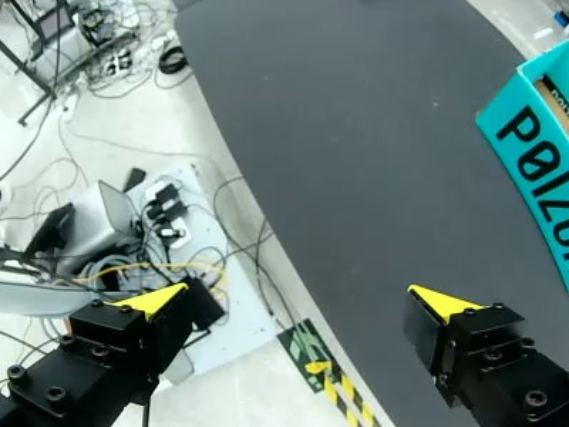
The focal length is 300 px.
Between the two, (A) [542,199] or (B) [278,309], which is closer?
(A) [542,199]

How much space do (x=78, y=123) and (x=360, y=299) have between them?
1.793 meters

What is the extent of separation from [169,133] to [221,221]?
20.55 inches

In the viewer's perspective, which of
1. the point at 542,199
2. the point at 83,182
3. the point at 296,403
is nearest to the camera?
the point at 542,199

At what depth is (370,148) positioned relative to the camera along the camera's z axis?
45.5 cm

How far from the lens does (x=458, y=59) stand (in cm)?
48.5

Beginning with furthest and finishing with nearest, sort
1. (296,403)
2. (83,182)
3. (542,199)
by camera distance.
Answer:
(83,182), (296,403), (542,199)

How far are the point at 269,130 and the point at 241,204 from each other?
0.796m

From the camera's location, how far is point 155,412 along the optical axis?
107.9 cm

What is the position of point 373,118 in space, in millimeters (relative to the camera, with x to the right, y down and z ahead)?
(147, -156, 466)

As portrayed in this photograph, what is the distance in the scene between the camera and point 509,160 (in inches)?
16.02

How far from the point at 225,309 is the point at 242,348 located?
0.157 meters

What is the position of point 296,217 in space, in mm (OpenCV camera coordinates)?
(17, 5, 441)

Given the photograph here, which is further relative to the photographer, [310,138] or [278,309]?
[278,309]

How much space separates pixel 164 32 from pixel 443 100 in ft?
5.737

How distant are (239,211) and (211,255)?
0.239 meters

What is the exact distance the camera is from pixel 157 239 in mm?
1097

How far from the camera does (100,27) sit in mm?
1458

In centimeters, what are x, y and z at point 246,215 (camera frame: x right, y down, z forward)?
(-15.5, 0.9, 123.7)

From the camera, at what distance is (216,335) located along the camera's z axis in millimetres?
1036

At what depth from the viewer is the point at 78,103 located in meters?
1.461

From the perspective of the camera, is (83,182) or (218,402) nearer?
(218,402)

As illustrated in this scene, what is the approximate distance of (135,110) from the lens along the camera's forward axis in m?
1.405
